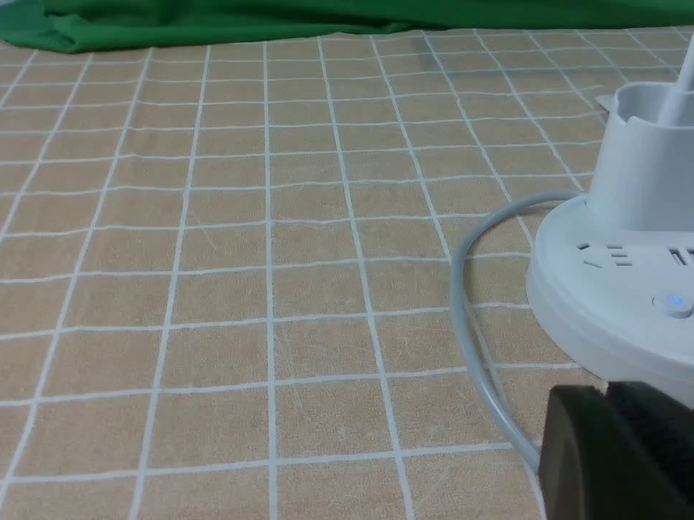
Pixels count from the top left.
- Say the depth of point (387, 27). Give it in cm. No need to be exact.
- About 63 cm.
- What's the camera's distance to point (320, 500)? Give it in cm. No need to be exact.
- 24 cm, roughly.
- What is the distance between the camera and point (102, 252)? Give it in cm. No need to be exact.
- It's roughly 36 cm from the lens.
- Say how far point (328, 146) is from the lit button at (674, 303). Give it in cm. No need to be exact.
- About 25 cm, straight-line.
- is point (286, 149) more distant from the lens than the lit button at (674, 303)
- yep
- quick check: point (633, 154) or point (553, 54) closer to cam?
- Point (633, 154).
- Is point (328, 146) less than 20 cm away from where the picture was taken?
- nope
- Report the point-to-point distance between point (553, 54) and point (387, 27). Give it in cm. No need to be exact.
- Looks like 16 cm.
